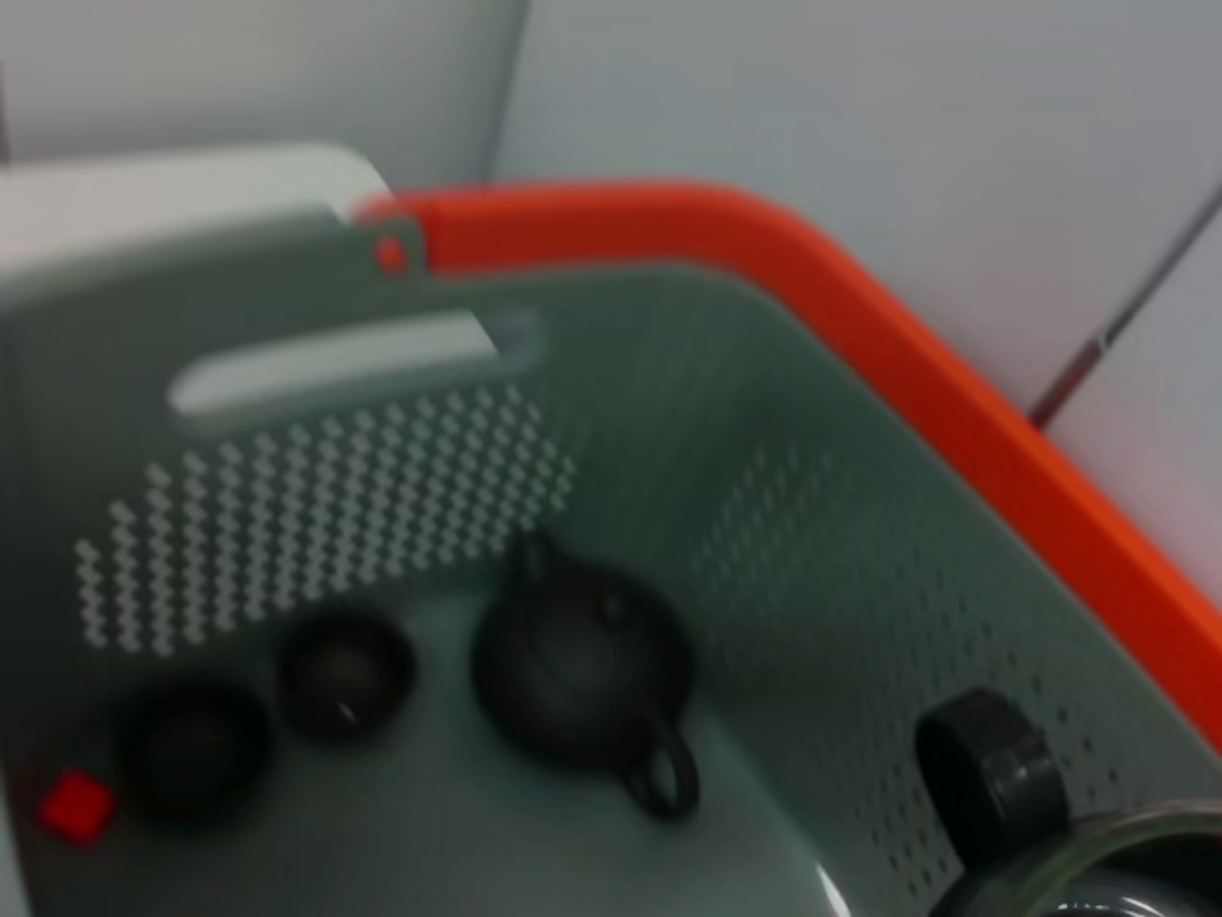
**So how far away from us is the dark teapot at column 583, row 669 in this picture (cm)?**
39.2 centimeters

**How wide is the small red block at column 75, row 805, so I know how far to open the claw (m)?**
0.021 meters

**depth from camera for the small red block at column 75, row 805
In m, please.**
0.356 meters

